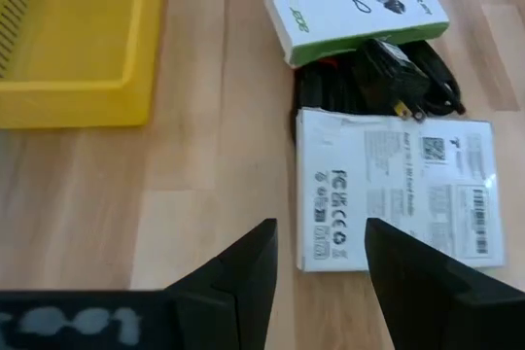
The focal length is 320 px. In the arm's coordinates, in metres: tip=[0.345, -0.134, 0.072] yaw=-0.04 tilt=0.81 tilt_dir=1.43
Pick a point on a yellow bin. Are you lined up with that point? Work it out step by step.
Yellow bin: at (70, 54)
Where the gripper would land if lowered straight down: (305, 263)
Gap right in the picture ≈ -0.163 m
Gap up in the picture ≈ 0.143 m
Picture right, in the arm's axes = (cos(yaw), sin(yaw)) = (cos(-0.04), sin(-0.04)) = (0.999, -0.040)
Picture up, in the arm's axes = (-sin(yaw), cos(yaw)) = (0.040, 0.999)
Move = gap right * picture right + gap up * picture up = -0.163 * (0.999, -0.040) + 0.143 * (0.040, 0.999) = (-0.157, 0.149) m
New position = tip + move = (0.345, -0.134) + (-0.157, 0.149) = (0.188, 0.015) m
Length of the move = sqrt((-0.157)^2 + 0.149^2) = 0.216 m
Lined up (within 0.02 m)? 0.216 >= 0.02, so no
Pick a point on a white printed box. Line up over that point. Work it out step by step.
White printed box: at (392, 169)
Where the gripper would land if lowered straight down: (305, 263)
Gap right in the picture ≈ 0.046 m
Gap up in the picture ≈ 0.049 m
Picture right, in the arm's axes = (cos(yaw), sin(yaw)) = (cos(-0.04), sin(-0.04)) = (0.999, -0.040)
Picture up, in the arm's axes = (-sin(yaw), cos(yaw)) = (0.040, 0.999)
Move = gap right * picture right + gap up * picture up = 0.046 * (0.999, -0.040) + 0.049 * (0.040, 0.999) = (0.048, 0.047) m
New position = tip + move = (0.345, -0.134) + (0.048, 0.047) = (0.393, -0.087) m
Length of the move = sqrt(0.048^2 + 0.047^2) = 0.067 m
Already lined up (within 0.02 m)? 0.067 >= 0.02, so no
